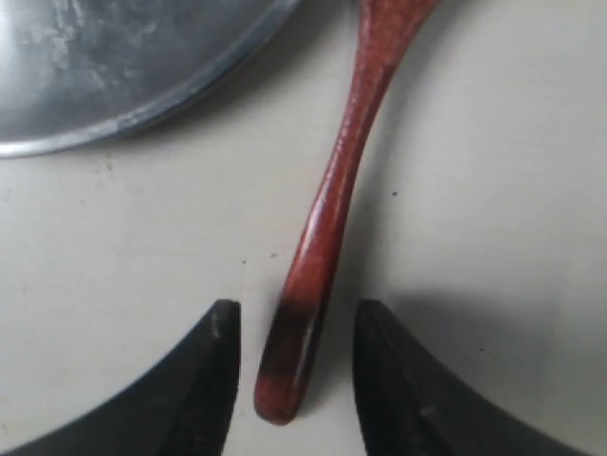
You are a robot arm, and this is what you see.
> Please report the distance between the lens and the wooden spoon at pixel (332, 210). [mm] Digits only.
118
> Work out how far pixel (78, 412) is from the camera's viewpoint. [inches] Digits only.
5.7
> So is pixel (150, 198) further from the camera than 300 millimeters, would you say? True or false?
false
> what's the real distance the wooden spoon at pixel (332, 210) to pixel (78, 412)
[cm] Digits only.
10.2
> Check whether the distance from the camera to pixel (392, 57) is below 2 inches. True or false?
false
